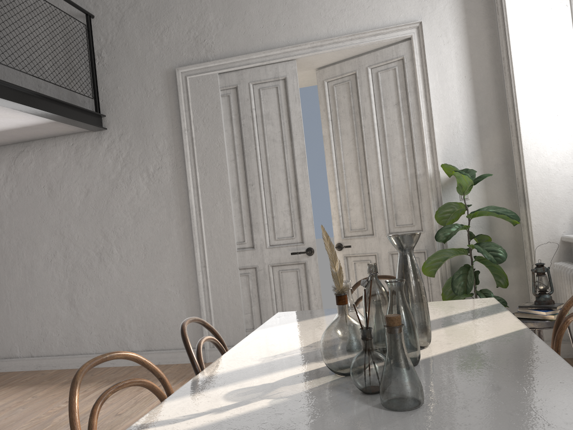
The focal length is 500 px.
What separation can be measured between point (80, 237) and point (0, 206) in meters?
1.06

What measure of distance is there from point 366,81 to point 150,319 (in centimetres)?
319

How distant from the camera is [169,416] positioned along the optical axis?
49.7 inches

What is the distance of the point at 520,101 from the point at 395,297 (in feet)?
10.2

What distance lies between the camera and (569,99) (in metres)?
3.84

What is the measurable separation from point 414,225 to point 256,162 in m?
1.61

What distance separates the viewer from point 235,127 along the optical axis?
16.0 feet

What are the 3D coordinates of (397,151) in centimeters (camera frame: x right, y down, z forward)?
(103, -63, 462)

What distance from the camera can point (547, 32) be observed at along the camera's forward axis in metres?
3.87

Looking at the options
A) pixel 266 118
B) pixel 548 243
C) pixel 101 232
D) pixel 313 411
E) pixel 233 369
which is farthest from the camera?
pixel 101 232

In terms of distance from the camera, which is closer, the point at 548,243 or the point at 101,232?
the point at 548,243

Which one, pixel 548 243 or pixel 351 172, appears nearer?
pixel 548 243

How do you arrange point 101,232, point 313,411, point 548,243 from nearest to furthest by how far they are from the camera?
1. point 313,411
2. point 548,243
3. point 101,232

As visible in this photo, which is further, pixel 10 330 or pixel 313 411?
pixel 10 330

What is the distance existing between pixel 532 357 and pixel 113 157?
4.60 metres

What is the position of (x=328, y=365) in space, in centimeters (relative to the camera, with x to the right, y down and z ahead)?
(12, 42, 144)

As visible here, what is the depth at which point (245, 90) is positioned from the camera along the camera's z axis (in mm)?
4834

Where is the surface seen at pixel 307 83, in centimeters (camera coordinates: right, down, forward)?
(24, -153, 557)

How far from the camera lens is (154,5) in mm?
5028

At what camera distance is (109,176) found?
5155 mm

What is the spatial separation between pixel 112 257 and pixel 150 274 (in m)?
0.47

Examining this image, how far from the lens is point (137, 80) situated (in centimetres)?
508

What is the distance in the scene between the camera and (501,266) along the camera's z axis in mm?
4297
